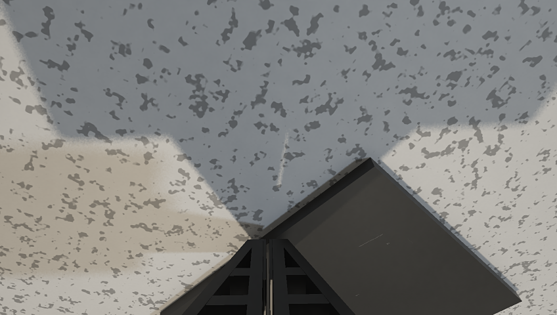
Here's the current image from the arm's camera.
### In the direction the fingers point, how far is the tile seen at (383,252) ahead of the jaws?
0.7 centimeters.

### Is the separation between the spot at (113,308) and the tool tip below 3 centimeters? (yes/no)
No.

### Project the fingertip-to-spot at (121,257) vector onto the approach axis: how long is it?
0.9 centimeters.

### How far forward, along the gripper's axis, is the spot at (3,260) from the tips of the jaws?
0.7 centimeters.

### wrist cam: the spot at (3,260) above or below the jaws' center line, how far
Down 0.4 centimeters.

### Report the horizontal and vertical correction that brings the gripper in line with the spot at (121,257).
Left 4.5 centimeters / down 0.5 centimeters.

